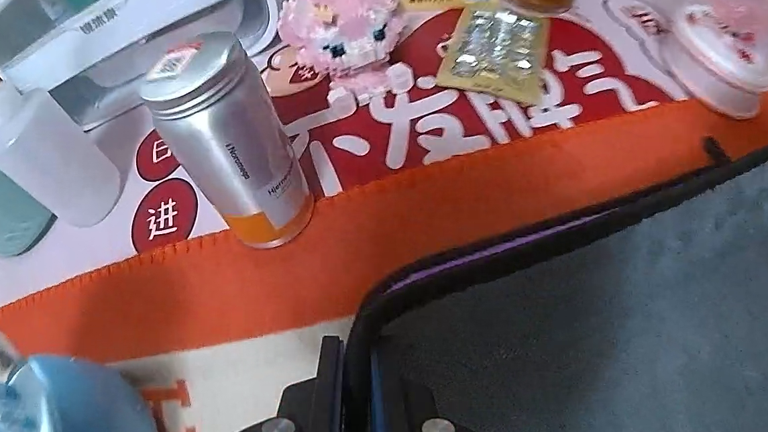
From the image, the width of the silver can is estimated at 1.9 inches.
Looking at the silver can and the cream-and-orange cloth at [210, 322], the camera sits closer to the silver can.
